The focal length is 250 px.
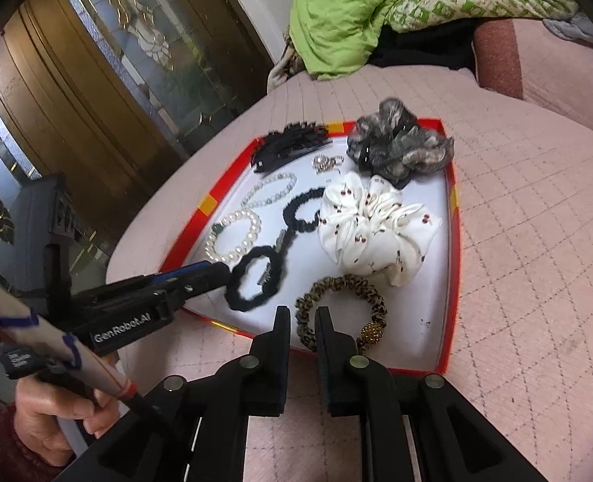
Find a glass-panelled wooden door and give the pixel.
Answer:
[102, 72]

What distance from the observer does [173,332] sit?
0.22 m

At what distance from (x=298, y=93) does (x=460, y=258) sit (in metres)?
0.53

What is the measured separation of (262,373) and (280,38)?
48.15 inches

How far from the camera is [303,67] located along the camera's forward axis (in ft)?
2.02

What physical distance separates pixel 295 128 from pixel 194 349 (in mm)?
274

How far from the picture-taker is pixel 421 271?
15.6cm

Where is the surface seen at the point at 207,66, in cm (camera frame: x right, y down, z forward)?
(-34.7, -68.6, 74.6)

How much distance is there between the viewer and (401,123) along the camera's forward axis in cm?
20.2

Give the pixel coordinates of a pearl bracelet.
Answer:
(233, 235)

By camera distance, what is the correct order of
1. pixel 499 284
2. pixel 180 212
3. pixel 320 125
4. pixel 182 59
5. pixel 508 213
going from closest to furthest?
pixel 499 284 < pixel 508 213 < pixel 320 125 < pixel 180 212 < pixel 182 59

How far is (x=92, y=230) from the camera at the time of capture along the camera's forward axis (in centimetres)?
66.1

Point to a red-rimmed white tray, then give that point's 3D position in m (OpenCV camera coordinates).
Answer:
[450,293], at (0.097, 0.032, 0.131)

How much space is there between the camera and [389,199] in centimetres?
17.2

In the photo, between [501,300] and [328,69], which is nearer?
[501,300]

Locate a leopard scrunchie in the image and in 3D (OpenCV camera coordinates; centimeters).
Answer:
[339,314], at (2.9, 5.0, 16.1)

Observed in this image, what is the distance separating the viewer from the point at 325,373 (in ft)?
0.25

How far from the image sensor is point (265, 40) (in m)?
0.81

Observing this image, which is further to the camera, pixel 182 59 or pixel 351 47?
pixel 182 59

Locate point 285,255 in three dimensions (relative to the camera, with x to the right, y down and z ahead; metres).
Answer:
(-0.010, 0.012, 0.212)

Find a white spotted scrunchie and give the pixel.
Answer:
(374, 229)

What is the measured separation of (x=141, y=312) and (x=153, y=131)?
0.86 m
